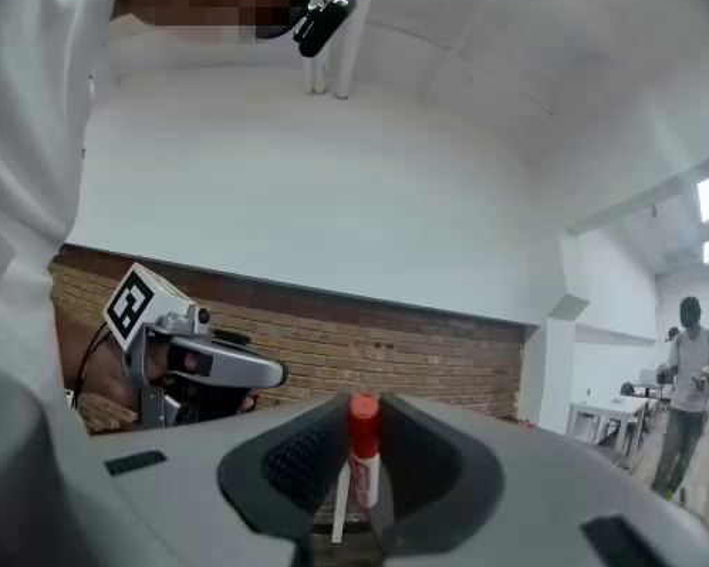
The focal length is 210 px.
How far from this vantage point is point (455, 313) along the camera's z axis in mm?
1106

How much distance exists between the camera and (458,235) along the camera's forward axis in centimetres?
118.2

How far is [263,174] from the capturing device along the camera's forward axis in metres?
1.06

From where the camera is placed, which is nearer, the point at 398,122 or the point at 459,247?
the point at 459,247

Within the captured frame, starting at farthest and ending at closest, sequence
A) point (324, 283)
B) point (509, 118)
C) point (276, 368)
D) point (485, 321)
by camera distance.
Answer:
point (509, 118)
point (485, 321)
point (324, 283)
point (276, 368)

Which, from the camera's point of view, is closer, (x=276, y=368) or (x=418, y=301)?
(x=276, y=368)

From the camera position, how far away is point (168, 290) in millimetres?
204

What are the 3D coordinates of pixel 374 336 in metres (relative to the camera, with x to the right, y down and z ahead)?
(0.105, 0.279, 1.112)

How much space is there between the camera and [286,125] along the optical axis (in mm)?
1159

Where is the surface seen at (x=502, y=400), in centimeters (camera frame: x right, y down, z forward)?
(100.1, 78.7, 116.2)

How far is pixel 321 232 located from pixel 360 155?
0.57m

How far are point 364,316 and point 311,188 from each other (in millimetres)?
737

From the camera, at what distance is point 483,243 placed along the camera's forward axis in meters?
1.21

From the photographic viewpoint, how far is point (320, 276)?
0.99 m

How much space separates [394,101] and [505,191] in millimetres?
1096

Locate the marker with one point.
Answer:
(363, 449)

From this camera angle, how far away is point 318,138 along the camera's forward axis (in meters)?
1.17

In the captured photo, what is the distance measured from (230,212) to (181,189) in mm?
382
